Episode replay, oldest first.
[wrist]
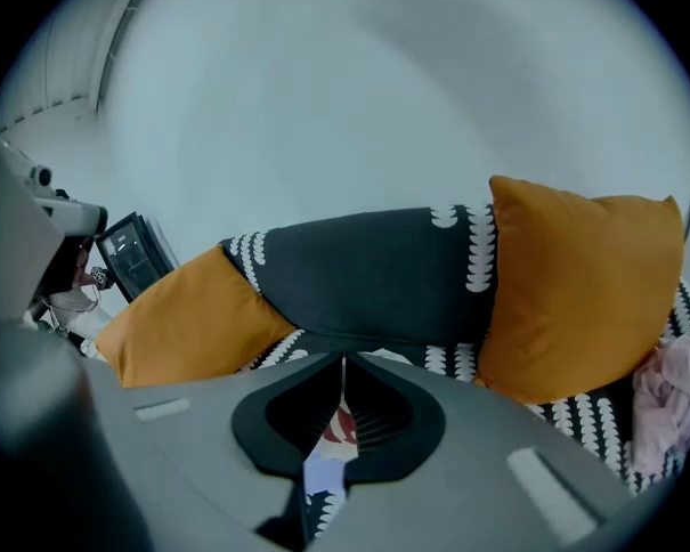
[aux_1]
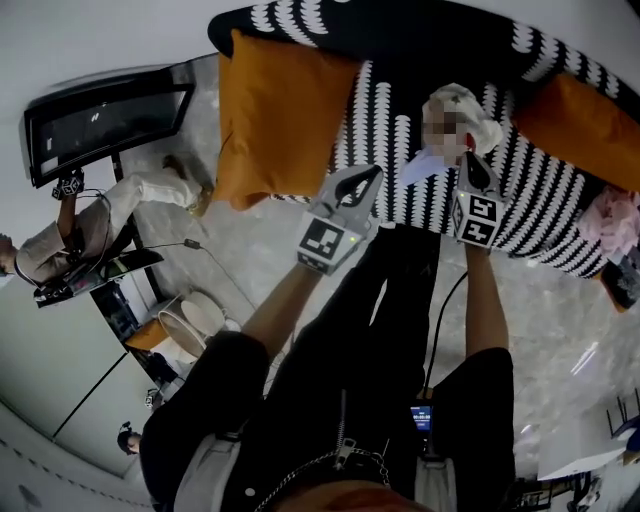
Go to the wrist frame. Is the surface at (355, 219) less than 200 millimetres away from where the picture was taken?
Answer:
no
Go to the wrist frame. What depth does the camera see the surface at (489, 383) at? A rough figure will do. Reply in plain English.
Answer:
Close to 233 millimetres.
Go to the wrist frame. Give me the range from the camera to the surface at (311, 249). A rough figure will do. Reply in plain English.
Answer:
Around 393 millimetres.
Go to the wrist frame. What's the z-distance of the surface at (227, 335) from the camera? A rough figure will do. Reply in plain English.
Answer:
The camera is 381 millimetres from the surface at (227, 335).
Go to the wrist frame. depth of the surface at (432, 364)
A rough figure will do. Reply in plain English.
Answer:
The camera is 337 millimetres from the surface at (432, 364).
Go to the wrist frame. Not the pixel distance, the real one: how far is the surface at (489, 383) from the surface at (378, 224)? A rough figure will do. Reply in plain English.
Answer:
About 380 millimetres apart.
